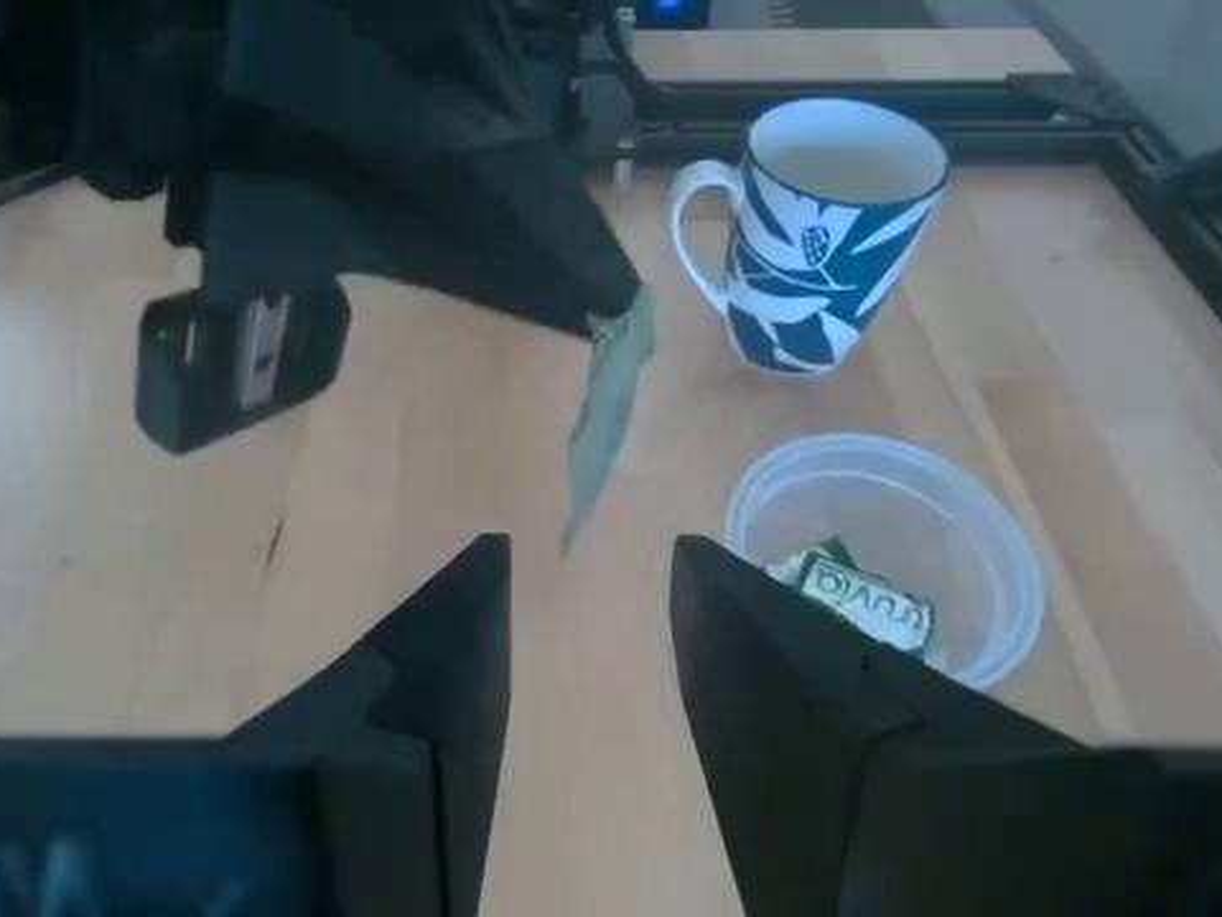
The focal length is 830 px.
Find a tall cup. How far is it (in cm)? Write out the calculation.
Pixel: (833, 189)
Endpoints: (728, 325), (861, 103)
Apparent size = sqrt((861 - 728)^2 + (325 - 103)^2) = 259 px
Physical size: about 11.3 cm
Depth = focal length * physical size / apparent size = 830 * 11.3 / 259 = 36.2 cm
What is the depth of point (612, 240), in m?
0.147
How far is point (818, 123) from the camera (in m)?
0.363
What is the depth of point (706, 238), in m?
0.484
